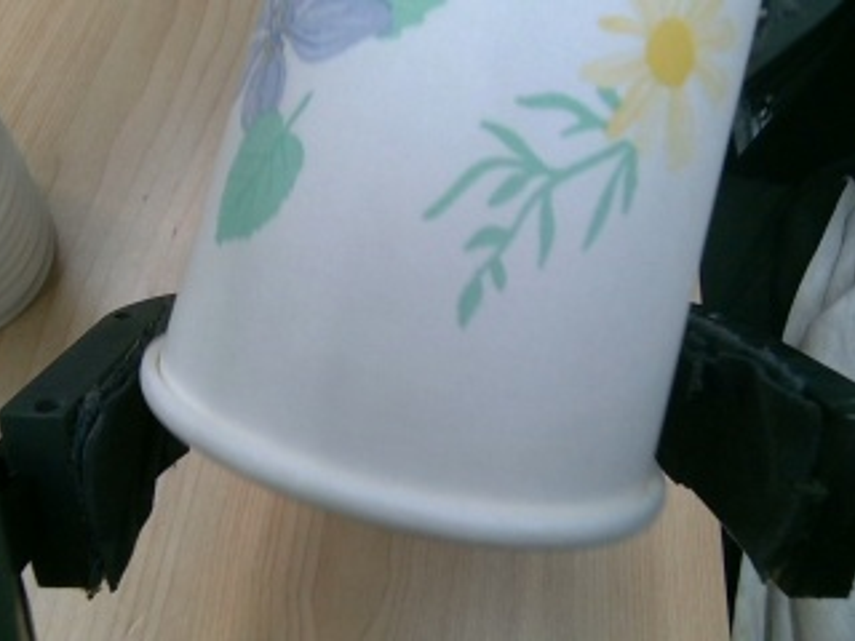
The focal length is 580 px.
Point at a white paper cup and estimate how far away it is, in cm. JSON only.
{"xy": [418, 351], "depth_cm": 6.4}
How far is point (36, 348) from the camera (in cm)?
18.2
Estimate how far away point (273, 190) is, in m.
0.07
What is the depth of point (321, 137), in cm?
6.4
